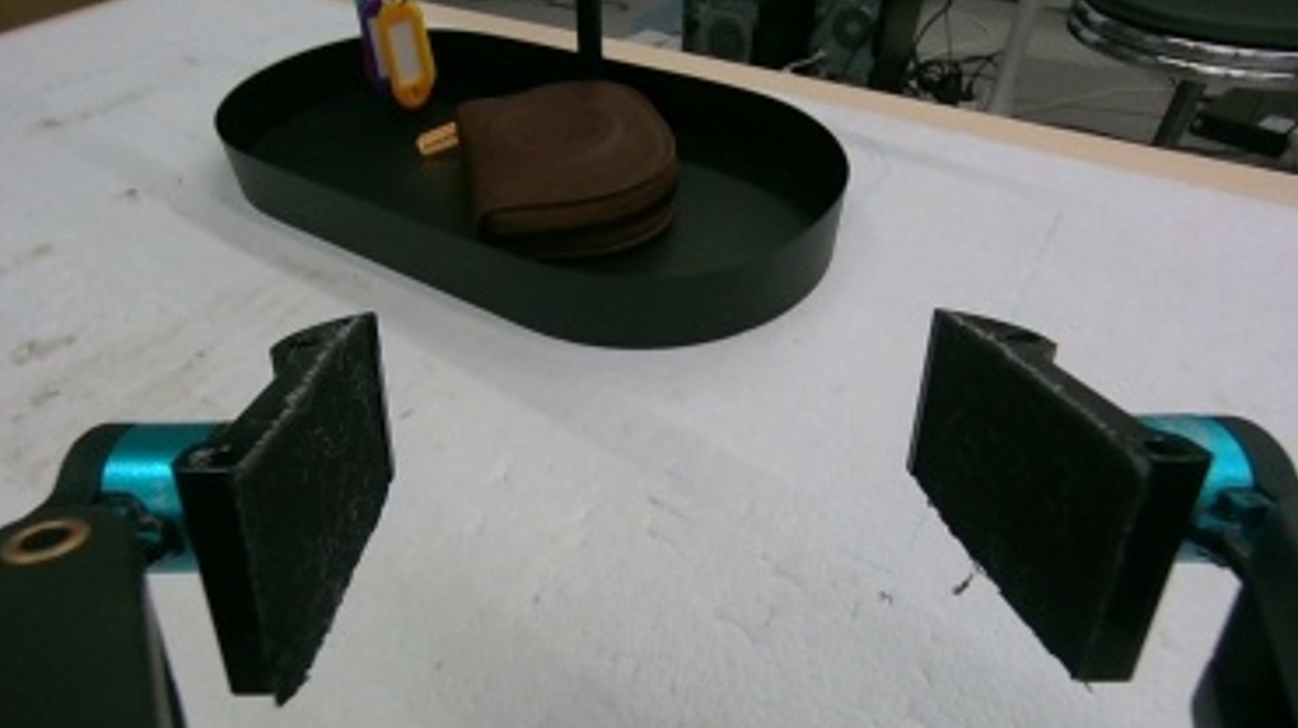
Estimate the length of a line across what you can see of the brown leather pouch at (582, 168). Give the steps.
Actual size ~ 8.1 cm
Endpoints: (467, 184), (675, 156)
Size in pixels = sqrt((675 - 467)**2 + (184 - 156)**2) = 210 px
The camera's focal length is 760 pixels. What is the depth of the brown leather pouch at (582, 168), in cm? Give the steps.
Distance = focal length * actual size / size in pixels = 760 * 8.1 / 210 = 29.3 cm
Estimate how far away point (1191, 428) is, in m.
0.08
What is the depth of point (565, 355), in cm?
25.7
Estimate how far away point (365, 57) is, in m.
0.38
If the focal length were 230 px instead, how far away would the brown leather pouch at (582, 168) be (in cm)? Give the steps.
Distance = focal length * actual size / size in pixels = 230 * 8.1 / 210 = 8.9 cm
